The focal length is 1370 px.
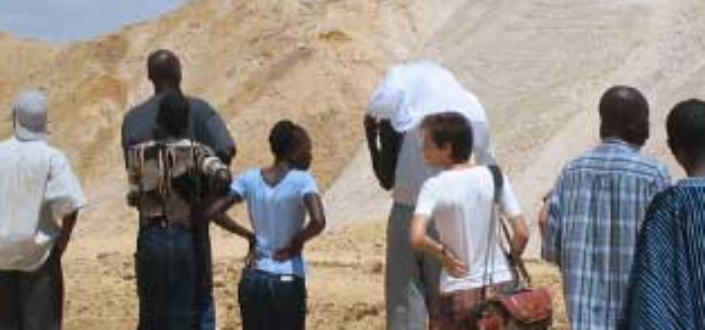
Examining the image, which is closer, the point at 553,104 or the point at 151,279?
the point at 151,279

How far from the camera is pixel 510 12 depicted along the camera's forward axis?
2152 centimetres

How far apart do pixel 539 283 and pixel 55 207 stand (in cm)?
624

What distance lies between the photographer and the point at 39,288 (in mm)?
7092

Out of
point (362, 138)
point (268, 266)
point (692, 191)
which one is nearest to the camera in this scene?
point (692, 191)

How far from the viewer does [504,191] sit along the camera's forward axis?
18.1ft

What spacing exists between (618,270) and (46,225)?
3.37 metres

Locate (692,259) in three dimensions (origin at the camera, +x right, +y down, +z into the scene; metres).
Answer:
(1.01, 0.28, 4.04)

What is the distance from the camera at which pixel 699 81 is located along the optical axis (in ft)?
56.4

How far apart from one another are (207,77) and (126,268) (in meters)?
15.8

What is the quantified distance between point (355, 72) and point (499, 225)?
20244 millimetres

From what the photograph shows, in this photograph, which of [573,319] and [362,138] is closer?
[573,319]

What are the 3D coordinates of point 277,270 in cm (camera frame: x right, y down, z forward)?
(-33, 47, 611)

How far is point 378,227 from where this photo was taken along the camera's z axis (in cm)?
1633

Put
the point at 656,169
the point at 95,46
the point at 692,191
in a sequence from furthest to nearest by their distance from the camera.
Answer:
the point at 95,46, the point at 656,169, the point at 692,191

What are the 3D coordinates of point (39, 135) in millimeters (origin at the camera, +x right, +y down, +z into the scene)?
(-1601, -151, 7056)

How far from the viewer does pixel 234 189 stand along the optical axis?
6.21 meters

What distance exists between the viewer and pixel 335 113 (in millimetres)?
24435

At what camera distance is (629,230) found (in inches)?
187

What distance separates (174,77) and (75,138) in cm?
2101

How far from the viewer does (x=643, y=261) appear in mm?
4122

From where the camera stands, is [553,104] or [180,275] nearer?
[180,275]

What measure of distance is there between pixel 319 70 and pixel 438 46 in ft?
13.1
